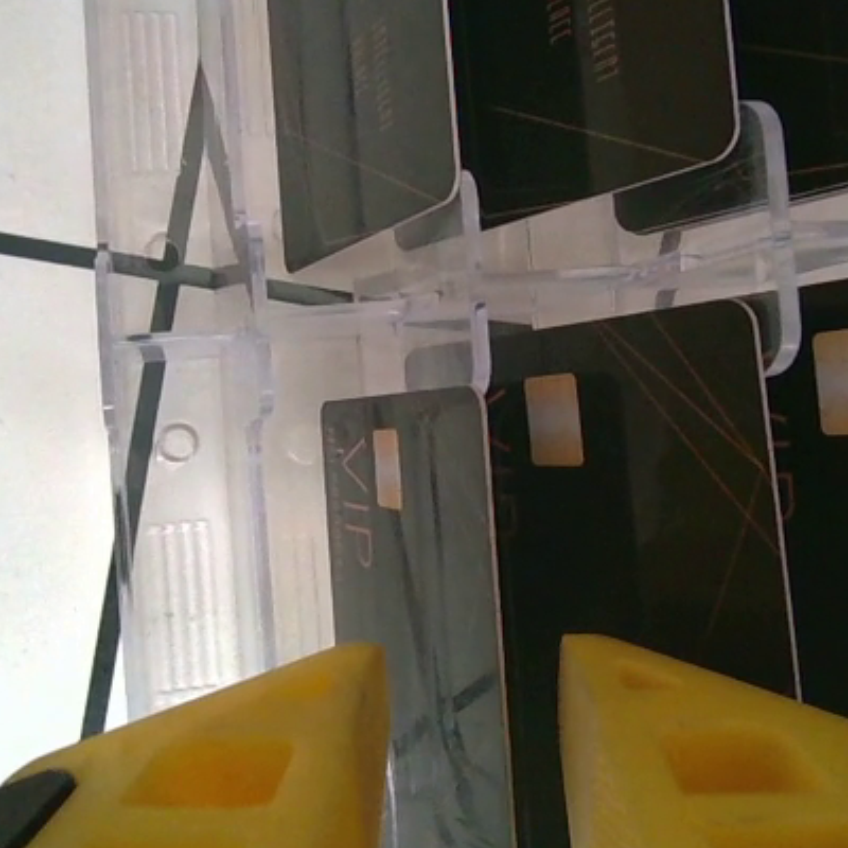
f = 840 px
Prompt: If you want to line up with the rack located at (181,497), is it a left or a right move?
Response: Looks like left.

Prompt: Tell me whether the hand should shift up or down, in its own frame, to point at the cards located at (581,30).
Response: Go up.

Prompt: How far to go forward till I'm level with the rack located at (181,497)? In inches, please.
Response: Roughly 2.5 inches.

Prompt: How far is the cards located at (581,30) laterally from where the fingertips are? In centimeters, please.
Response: It's 1.2 centimeters to the right.

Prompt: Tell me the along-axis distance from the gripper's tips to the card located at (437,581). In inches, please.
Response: 0.8 inches along the approach axis.

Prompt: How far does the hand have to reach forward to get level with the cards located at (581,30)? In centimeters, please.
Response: 3.3 centimeters along the approach axis.

